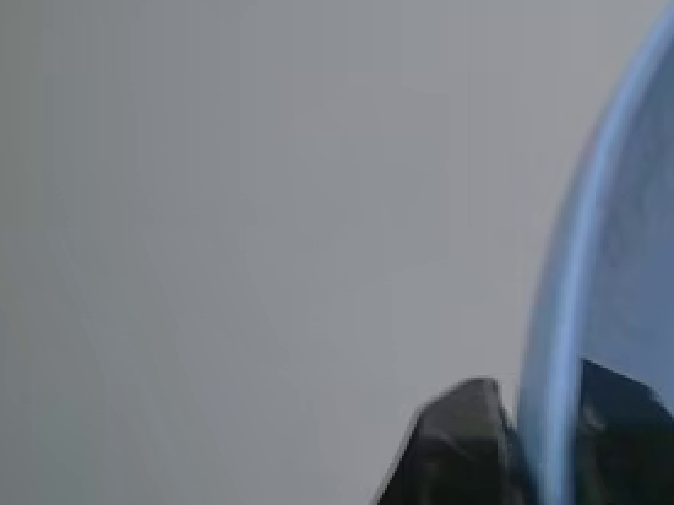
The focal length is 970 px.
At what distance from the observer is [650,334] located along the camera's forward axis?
0.387 ft

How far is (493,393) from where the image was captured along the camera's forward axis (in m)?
0.083

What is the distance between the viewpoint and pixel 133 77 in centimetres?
87.2

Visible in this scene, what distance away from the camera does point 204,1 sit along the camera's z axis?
0.850m

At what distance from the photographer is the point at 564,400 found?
0.074 meters

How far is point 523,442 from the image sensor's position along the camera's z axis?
76 millimetres

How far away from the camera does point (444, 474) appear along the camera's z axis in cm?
6.9
